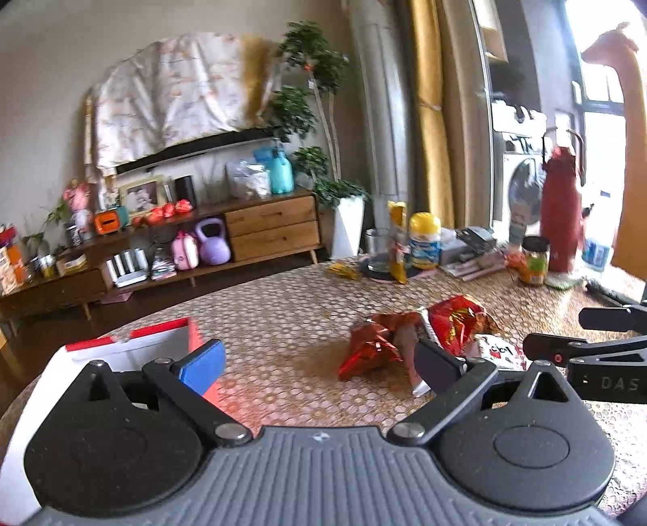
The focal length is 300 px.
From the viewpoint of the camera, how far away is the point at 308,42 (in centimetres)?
128.0

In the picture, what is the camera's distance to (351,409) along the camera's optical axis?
310 mm

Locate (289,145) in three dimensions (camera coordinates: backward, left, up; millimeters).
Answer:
(-1708, 186, 741)

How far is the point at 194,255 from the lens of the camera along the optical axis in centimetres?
159.2

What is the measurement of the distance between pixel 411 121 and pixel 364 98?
1.008 ft

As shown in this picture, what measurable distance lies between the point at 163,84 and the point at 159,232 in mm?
895

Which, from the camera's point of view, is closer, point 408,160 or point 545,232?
point 545,232

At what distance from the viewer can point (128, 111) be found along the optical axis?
1366 millimetres

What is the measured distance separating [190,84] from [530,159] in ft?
7.108

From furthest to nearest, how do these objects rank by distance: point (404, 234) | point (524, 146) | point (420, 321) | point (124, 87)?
point (524, 146), point (124, 87), point (404, 234), point (420, 321)

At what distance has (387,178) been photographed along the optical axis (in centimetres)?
166.6

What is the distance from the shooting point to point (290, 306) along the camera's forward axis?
20.97 inches

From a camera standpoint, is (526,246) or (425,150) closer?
(526,246)

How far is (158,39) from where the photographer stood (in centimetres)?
125.6

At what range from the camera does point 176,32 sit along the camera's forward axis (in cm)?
126.6

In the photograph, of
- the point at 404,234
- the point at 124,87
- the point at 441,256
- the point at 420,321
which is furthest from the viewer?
the point at 124,87

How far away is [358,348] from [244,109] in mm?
1655

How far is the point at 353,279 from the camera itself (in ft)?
1.975

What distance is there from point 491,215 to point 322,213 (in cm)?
98.6

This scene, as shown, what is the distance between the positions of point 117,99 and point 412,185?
1.883 meters

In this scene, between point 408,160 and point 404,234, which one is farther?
point 408,160

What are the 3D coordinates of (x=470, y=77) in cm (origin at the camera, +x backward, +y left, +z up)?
(-122.5, -80.1, 102.0)

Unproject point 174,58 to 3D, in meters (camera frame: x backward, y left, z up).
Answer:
(-1.272, 0.836, 1.208)
